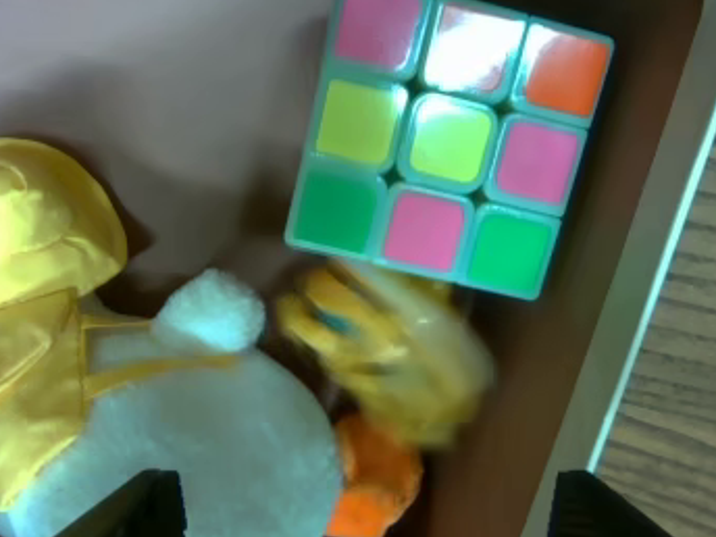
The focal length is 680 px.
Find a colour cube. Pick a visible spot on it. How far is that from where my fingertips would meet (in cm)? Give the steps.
Where the fingertips would meet: at (352, 509), depth ≈ 9.5 cm
Colour cube: at (458, 80), depth ≈ 13.5 cm
Ahead = object depth - fingertip depth = 13.5 - 9.5 = 4.0 cm
Right of the fingertips ≈ 2.1 cm
Down from the fingertips ≈ -7.1 cm
Straight-line distance = sqrt(ahead^2 + right^2 + down^2) = sqrt(4.0^2 + 2.1^2 + (-7.1)^2) = 8.4 cm
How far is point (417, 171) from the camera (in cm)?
13.9
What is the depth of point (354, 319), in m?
0.157
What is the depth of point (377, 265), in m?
0.155
